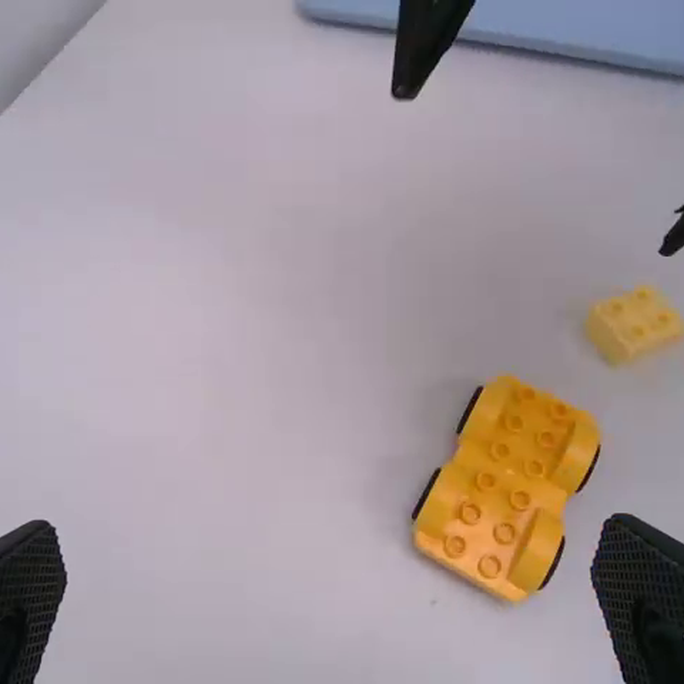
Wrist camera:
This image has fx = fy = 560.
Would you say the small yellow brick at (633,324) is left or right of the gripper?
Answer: It's right for the small yellow brick at (633,324).
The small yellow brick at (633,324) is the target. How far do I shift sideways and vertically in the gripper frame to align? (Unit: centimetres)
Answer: It's 15.7cm right and 4.2cm down.
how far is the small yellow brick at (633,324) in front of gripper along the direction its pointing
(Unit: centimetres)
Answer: The small yellow brick at (633,324) is 19.1cm ahead.
